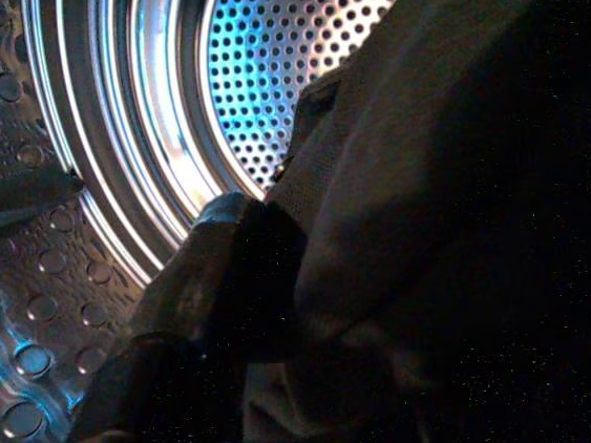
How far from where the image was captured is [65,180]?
38.9 cm

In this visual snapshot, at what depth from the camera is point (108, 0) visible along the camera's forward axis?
1.212ft

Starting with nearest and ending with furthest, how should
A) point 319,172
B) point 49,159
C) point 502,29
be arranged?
point 502,29
point 319,172
point 49,159

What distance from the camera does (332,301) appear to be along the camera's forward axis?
70mm

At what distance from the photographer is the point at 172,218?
0.421m

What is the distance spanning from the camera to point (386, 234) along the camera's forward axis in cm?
6.4

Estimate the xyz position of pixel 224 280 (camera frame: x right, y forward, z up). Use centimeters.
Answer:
(-1.1, 6.6, -0.9)

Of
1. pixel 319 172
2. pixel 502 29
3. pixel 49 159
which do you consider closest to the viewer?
pixel 502 29

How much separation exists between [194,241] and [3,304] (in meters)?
0.326

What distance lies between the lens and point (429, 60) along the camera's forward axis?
6.0 centimetres

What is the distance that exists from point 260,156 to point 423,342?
0.383 m

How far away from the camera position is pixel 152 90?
40.8 centimetres

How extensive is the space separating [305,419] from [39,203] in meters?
0.353

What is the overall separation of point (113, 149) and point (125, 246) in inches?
3.64

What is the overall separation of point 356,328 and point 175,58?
15.68 inches

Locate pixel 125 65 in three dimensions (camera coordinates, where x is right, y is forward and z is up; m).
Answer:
(-0.159, 0.395, 0.146)

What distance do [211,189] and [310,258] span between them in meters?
0.375

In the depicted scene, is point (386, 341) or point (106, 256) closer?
point (386, 341)

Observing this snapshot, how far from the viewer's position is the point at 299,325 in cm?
7.4

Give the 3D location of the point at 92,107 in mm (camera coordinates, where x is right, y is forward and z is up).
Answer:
(-188, 393, 106)

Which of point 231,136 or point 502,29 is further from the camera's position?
point 231,136

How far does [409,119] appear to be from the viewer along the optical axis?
6.1 centimetres

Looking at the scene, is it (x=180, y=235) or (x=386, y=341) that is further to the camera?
(x=180, y=235)
